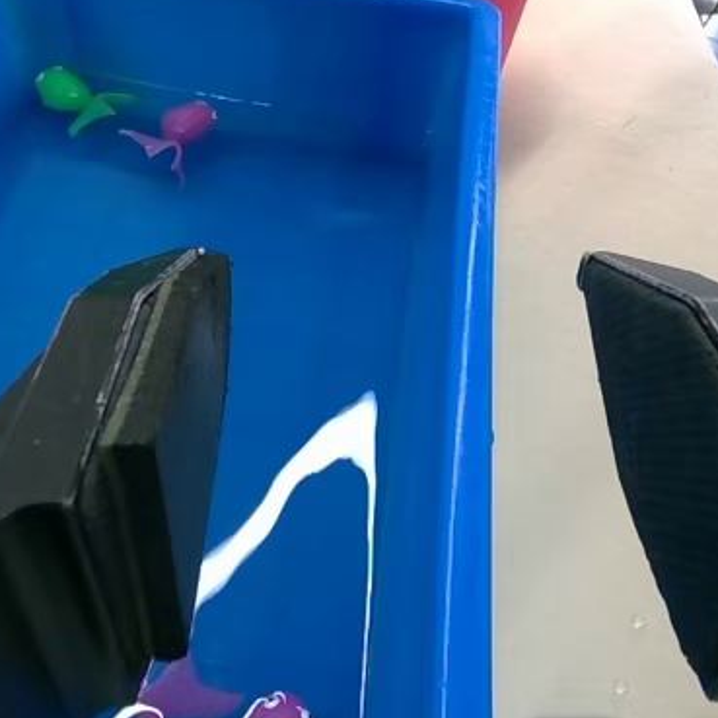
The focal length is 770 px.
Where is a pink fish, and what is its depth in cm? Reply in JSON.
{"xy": [191, 121], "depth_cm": 28.6}
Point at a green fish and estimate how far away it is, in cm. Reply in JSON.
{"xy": [61, 92], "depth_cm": 28.5}
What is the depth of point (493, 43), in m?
0.247
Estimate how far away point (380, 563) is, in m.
0.198
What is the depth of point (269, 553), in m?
0.198
